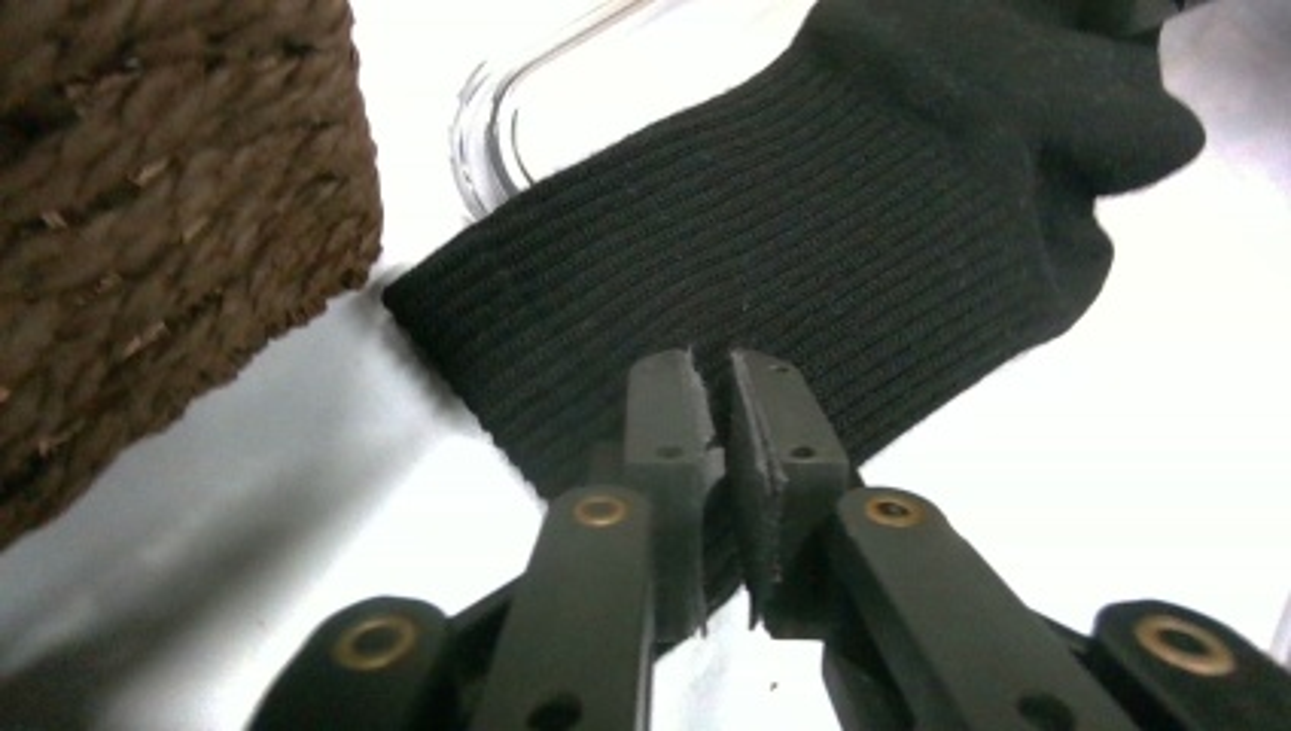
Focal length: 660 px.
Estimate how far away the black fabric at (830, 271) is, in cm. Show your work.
Physical size ≈ 6.6 cm
Edge pixels: (720, 99), (922, 415)
Size in pixels = sqrt((922 - 720)^2 + (415 - 99)^2) = 375 px
Distance = focal length * physical size / size in pixels = 660 * 6.6 / 375 = 11.6 cm
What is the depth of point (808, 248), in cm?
11.0
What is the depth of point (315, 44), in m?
0.07
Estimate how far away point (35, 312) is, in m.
0.06
